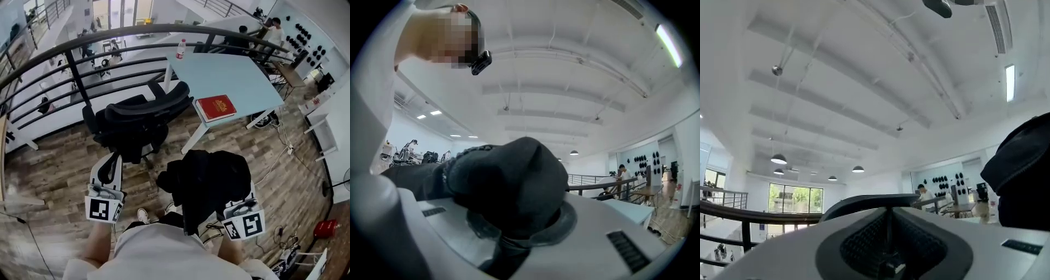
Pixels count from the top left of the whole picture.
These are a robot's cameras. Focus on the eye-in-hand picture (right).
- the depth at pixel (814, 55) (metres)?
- Around 2.056m.
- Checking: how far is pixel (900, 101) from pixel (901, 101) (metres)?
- Somewhere around 0.053m.
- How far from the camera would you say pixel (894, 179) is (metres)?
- 5.246m from the camera.
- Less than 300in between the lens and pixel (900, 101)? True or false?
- True.
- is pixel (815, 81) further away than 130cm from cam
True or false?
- True.
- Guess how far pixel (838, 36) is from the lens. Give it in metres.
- 1.862m or so.
